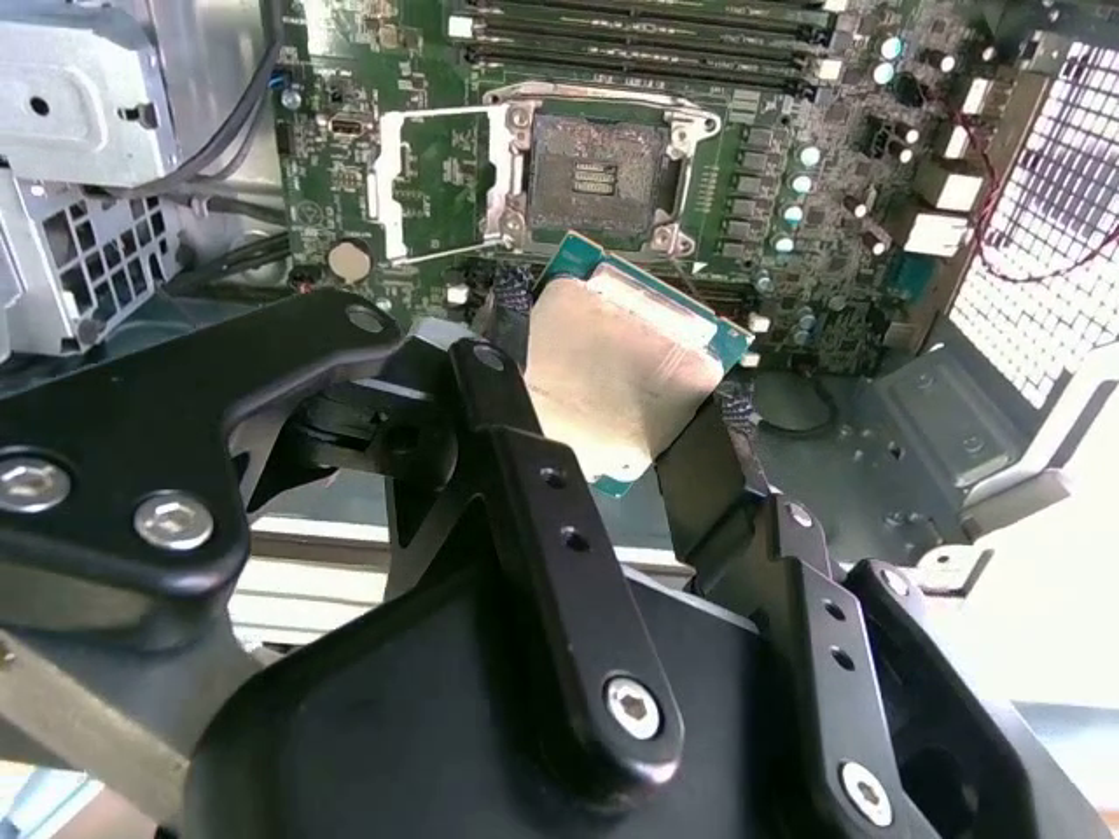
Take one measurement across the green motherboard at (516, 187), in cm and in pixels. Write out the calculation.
Real size ≈ 28.6 cm
Endpoints: (285, 187), (911, 187)
Apparent size = 911 - 285 = 626 px
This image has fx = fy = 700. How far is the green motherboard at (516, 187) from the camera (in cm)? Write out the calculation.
Depth = focal length × real size / apparent size = 700 × 28.6 / 626 = 32.0 cm
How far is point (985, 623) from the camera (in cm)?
25.9
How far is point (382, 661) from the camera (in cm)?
6.2
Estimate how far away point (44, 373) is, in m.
0.286
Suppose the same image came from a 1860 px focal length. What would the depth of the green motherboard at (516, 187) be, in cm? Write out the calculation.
Depth = focal length × real size / apparent size = 1860 × 28.6 / 626 = 85.0 cm
